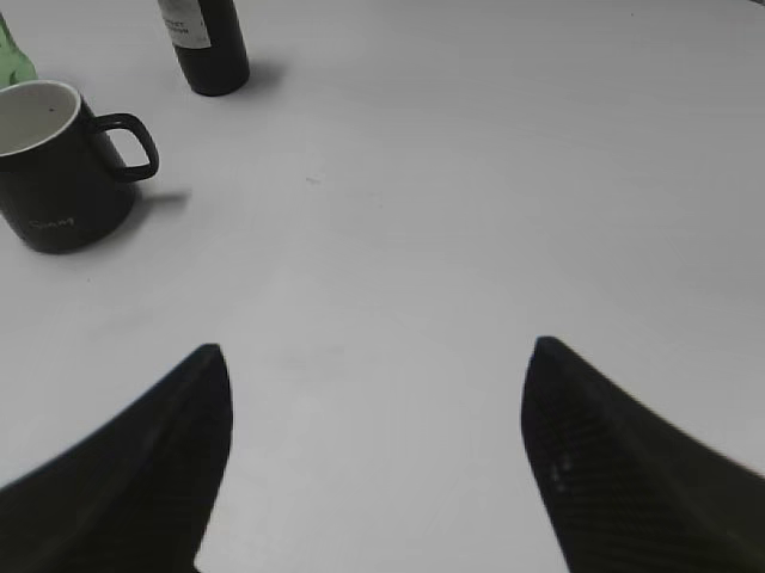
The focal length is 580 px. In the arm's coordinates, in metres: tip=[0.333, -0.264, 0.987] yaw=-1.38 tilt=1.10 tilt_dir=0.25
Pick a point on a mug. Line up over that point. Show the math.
Mug: pixel (67, 185)
Going straight down, the gripper lands: below the image
Gap right in the image ≈ -0.214 m
Gap up in the image ≈ 0.230 m
Image right, in the arm's axes = (cos(yaw), sin(yaw)) = (cos(-1.38), sin(-1.38)) = (0.190, -0.982)
Image up, in the arm's axes = (-sin(yaw), cos(yaw)) = (0.982, 0.190)
Move = gap right * image right + gap up * image up = -0.214 * (0.190, -0.982) + 0.230 * (0.982, 0.190) = (0.185, 0.254) m
Target = tip + move = (0.333, -0.264) + (0.185, 0.254) = (0.518, -0.010) m
Distance to move = sqrt(0.185^2 + 0.254^2) = 0.314 m
Lined up already (within 0.02 m)? 0.314 >= 0.02, so no
